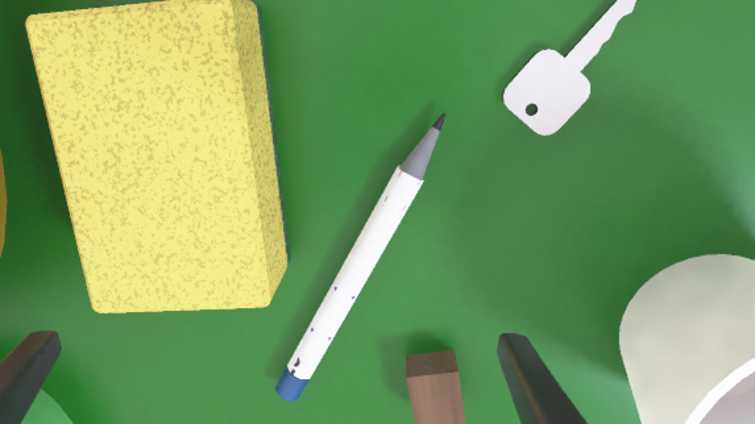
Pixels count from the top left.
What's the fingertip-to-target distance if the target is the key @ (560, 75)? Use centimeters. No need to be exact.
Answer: 13 cm, roughly.
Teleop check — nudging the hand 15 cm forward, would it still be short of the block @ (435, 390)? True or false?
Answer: False
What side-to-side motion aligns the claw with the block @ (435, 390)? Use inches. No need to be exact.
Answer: It's 2 in right.
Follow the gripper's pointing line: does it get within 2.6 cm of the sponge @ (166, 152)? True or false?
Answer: False
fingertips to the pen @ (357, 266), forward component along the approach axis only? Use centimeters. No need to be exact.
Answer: The pen @ (357, 266) is 9 cm ahead.
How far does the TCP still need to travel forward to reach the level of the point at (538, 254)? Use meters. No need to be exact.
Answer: Around 0.09 m to go.
